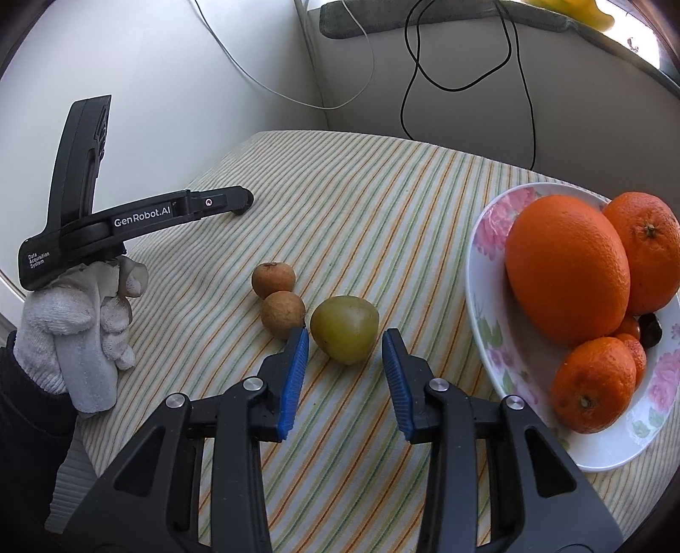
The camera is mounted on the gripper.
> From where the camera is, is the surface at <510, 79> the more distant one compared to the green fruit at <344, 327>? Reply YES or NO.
YES.
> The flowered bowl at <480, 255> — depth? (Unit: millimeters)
About 115 millimeters.
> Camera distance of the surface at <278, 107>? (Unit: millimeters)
About 391 millimeters.
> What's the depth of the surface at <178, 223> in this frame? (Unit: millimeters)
About 124 millimeters.
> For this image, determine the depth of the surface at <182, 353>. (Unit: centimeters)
About 14.4 centimeters.
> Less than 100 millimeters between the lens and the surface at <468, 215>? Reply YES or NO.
NO.
